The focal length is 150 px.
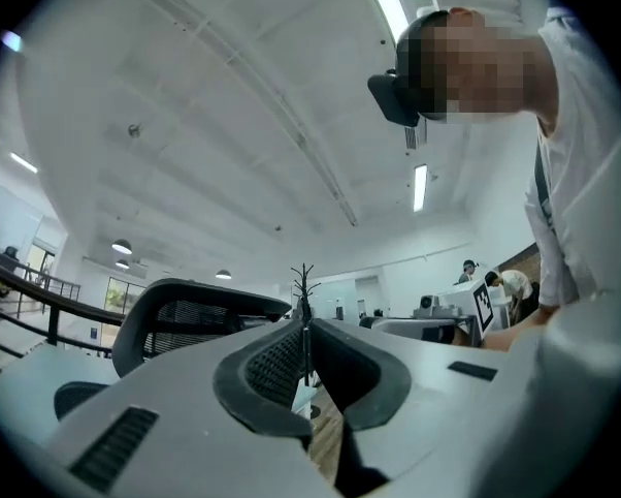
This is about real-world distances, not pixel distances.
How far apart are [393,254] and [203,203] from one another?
17.613 ft

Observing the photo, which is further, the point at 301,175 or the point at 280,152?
the point at 301,175

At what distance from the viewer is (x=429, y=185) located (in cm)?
317.9

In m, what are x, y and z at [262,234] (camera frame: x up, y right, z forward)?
(0.497, -1.596, 5.033)

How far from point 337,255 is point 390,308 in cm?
216.6

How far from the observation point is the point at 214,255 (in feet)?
18.632

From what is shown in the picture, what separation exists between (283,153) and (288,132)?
0.564 metres

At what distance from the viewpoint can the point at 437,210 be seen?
388.0 centimetres

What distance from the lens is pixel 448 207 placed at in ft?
12.364

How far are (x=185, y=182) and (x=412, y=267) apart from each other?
20.044 feet

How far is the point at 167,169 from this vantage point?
2398 mm

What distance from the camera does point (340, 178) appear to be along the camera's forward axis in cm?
314.8

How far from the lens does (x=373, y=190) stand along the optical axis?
11.619 feet

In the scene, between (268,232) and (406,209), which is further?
(268,232)

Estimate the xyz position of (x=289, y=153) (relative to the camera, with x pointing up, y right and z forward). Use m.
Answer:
(1.767, -0.384, 2.587)

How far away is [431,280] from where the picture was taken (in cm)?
354.3

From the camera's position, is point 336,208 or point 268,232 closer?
point 336,208

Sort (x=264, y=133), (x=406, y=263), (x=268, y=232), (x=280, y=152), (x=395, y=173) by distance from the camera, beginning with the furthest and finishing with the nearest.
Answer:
(x=268, y=232), (x=406, y=263), (x=395, y=173), (x=280, y=152), (x=264, y=133)

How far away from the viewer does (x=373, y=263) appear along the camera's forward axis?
433.2 cm

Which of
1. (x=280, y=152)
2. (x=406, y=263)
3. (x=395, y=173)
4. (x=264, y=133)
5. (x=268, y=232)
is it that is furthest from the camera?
(x=268, y=232)

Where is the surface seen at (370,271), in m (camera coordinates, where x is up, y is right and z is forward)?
(-0.669, 1.805, 4.493)

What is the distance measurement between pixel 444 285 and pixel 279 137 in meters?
5.078

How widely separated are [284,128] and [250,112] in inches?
24.10
